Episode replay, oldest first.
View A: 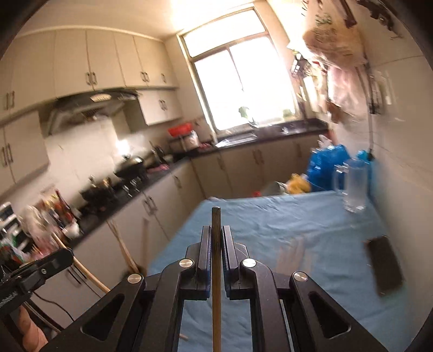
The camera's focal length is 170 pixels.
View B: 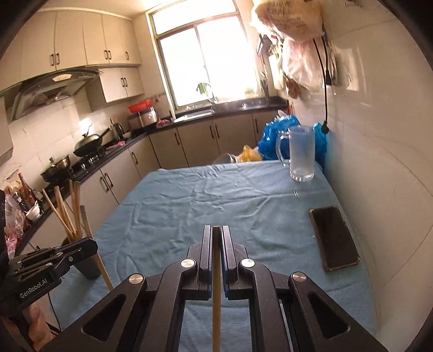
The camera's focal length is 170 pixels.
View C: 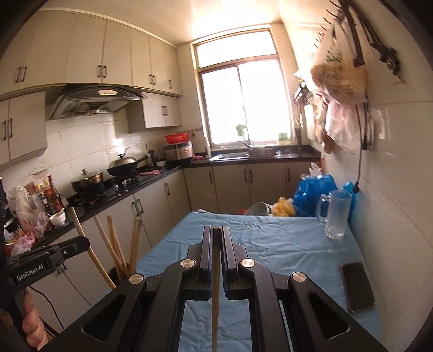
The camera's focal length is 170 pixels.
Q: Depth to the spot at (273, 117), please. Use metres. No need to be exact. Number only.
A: 1.9
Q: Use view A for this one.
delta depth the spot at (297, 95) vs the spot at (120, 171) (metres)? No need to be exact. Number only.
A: 0.2
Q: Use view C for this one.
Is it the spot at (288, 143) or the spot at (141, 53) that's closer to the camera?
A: spot at (141, 53)
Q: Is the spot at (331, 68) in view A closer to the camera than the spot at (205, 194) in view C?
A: yep
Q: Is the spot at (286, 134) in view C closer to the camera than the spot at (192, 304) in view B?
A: nope
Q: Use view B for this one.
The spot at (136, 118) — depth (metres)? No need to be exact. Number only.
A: 1.5
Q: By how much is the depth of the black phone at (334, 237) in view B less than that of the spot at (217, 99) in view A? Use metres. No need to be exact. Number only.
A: 1.8
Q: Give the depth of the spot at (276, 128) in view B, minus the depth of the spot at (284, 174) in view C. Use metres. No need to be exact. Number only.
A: -0.7
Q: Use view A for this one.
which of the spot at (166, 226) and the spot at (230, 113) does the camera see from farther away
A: spot at (230, 113)
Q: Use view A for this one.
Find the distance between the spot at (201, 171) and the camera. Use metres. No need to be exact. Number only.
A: 1.8
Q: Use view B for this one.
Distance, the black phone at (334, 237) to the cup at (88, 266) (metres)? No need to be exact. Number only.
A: 0.5
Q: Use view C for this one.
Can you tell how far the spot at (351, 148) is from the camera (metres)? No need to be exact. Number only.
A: 0.5
